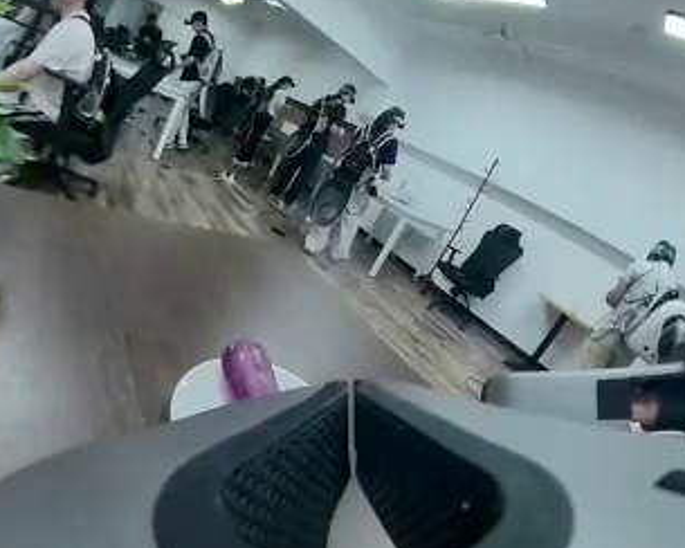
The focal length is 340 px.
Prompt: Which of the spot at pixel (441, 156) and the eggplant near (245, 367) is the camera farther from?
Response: the spot at pixel (441, 156)

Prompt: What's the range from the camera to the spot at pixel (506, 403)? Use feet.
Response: 0.5 ft

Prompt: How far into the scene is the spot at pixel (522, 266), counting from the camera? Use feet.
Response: 11.4 ft

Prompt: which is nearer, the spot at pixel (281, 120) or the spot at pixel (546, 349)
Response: the spot at pixel (546, 349)

